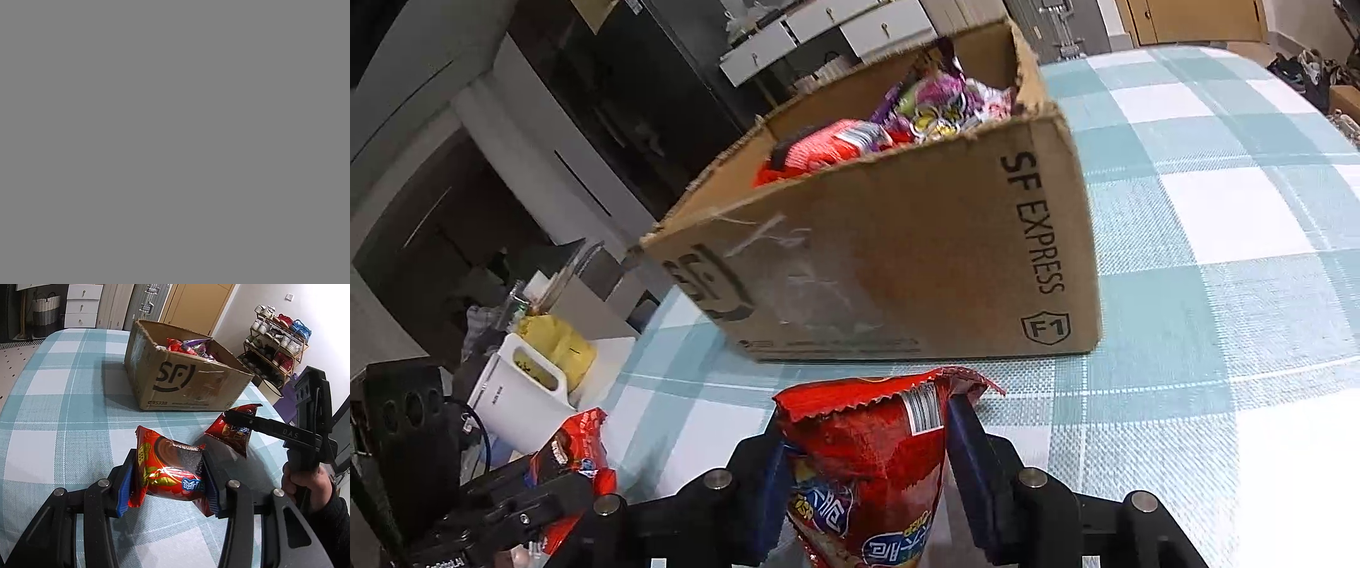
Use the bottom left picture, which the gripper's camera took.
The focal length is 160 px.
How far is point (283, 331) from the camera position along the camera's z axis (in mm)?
1269

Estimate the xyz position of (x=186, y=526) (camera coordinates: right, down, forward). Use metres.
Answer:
(0.015, 0.125, 0.164)

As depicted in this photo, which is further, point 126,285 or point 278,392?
point 278,392

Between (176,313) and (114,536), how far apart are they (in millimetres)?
2534

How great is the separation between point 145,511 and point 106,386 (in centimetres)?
22.3

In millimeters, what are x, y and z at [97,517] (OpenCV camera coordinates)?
(-32, 39, 51)

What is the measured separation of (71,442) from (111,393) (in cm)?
12.0

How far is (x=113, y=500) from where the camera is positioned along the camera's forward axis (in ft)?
0.220

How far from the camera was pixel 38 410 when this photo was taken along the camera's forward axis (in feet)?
0.577

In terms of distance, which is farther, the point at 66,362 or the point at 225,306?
the point at 225,306

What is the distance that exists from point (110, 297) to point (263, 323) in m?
1.730

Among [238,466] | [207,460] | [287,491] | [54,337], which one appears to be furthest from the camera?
[54,337]

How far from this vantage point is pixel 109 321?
127.4cm

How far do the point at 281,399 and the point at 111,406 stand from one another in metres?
1.706

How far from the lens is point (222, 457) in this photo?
0.260 meters

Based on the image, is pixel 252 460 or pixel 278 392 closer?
pixel 252 460

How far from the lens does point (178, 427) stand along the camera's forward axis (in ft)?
0.880

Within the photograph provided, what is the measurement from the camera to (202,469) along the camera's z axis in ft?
0.330

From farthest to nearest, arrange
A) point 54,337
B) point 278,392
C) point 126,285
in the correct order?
point 278,392
point 126,285
point 54,337

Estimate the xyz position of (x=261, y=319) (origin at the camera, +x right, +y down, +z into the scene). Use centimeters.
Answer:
(110.2, -130.7, 138.8)

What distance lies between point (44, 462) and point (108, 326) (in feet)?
5.568

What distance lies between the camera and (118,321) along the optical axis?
1.316 meters

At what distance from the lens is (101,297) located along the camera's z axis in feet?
3.326
